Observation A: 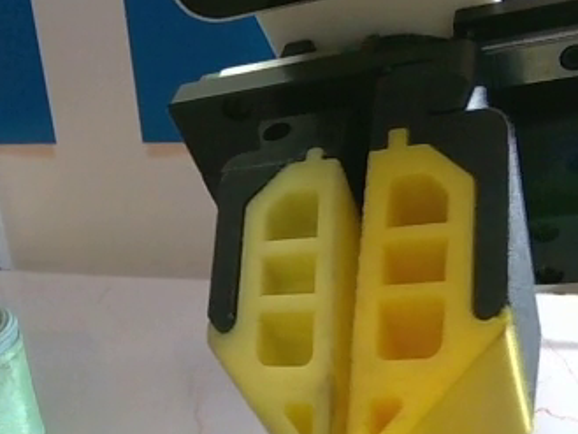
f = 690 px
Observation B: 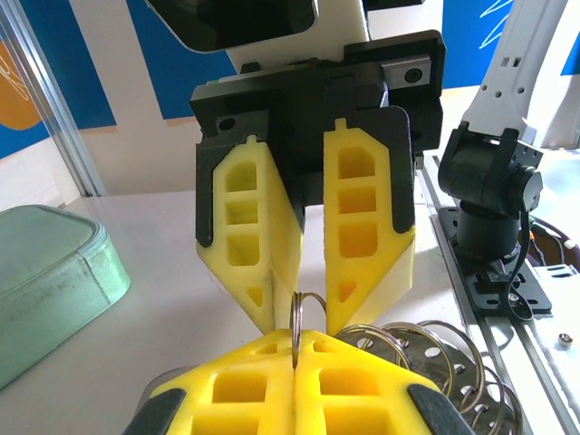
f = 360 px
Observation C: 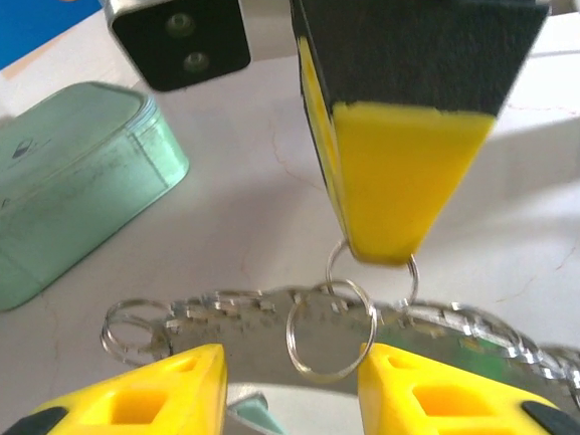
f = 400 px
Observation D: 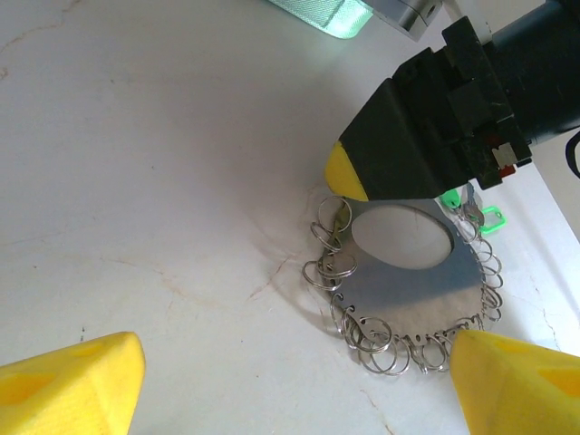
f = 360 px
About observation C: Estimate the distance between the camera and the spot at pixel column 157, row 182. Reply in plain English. 421 mm.
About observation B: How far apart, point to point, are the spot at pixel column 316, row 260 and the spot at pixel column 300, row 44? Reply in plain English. I'd say 354 mm.
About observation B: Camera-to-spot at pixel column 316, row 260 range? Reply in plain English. Depth: 458 mm.
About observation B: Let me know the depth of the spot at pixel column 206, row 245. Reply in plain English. 111 mm.
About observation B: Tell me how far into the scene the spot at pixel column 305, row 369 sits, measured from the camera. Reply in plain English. It's about 71 mm away.
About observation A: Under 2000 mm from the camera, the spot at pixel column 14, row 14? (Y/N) Y
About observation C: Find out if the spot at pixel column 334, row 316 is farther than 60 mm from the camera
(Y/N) Y
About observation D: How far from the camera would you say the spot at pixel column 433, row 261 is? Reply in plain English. Depth: 273 mm.
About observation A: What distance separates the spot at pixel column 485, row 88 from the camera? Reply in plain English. That's 140 mm.
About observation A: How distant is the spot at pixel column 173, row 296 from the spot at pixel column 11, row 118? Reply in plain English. Approximately 321 mm.
